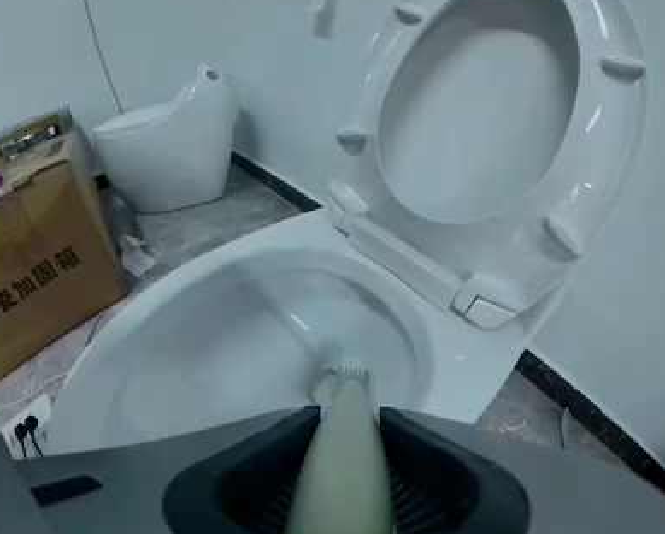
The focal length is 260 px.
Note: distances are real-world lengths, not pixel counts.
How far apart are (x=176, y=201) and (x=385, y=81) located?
1.162 metres

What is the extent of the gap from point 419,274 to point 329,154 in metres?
0.794

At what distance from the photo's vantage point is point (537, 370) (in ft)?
1.937

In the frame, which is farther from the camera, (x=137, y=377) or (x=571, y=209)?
(x=137, y=377)

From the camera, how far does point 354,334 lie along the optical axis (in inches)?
17.35

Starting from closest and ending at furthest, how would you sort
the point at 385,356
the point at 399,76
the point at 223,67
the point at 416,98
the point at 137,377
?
the point at 137,377 < the point at 399,76 < the point at 416,98 < the point at 385,356 < the point at 223,67

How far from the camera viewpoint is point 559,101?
18.8 cm

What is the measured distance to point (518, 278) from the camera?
23.8 centimetres

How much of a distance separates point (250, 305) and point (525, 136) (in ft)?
1.384

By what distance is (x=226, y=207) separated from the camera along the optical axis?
1.207 metres

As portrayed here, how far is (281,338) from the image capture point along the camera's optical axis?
418mm

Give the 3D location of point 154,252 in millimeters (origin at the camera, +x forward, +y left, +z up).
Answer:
(924, 702, 65)

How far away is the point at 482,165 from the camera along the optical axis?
28.3cm

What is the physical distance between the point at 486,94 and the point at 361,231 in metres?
0.244

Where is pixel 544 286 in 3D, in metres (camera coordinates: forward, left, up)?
(0.217, -0.219, -0.018)

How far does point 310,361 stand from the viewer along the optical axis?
45.6 cm

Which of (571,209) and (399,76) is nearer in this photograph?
(571,209)

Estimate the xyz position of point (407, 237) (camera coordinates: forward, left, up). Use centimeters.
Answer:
(32.0, -9.6, 3.9)

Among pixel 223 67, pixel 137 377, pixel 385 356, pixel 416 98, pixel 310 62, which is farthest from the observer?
pixel 223 67

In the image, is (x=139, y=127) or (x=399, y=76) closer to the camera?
(x=399, y=76)

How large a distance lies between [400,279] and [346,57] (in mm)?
793

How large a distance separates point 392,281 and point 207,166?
1.098 m

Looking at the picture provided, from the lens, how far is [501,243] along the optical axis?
0.797 ft
